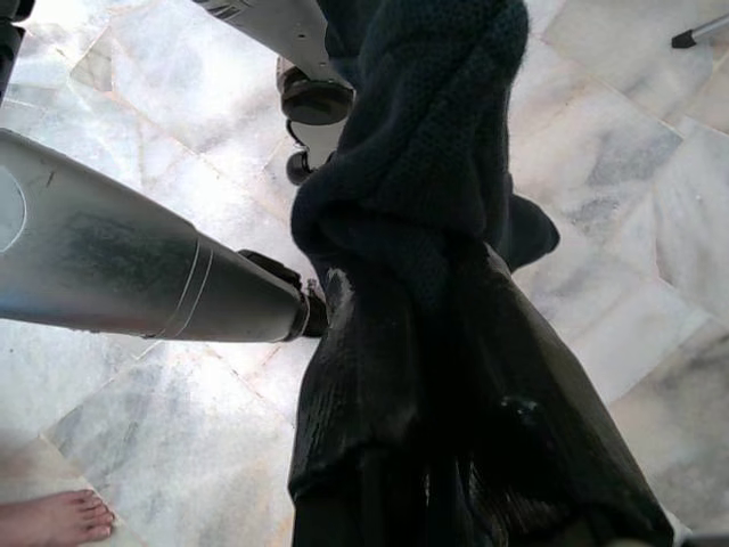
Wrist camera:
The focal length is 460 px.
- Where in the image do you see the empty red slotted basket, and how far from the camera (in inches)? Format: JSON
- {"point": null, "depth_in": null}
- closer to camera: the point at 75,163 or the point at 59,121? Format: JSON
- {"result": "point at 75,163"}
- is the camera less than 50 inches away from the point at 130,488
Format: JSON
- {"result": true}
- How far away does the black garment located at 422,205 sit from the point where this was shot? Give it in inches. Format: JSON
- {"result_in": 2.7}
